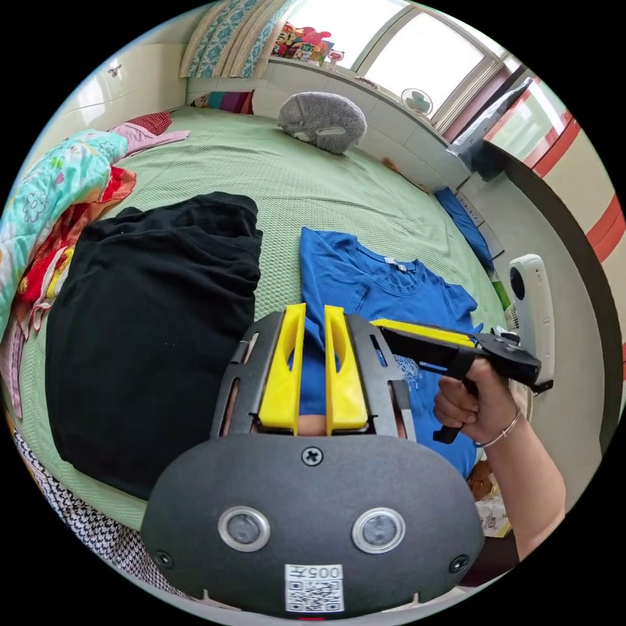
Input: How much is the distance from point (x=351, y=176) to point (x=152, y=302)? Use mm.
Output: ~882 millimetres.
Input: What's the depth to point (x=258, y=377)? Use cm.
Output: ~8 centimetres.
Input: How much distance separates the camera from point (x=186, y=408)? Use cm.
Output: ~15 centimetres.
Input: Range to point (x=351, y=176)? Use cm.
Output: ~68 centimetres.
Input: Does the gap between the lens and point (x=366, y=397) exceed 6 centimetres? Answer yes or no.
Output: Yes.
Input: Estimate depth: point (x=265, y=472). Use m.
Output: ~0.04 metres.
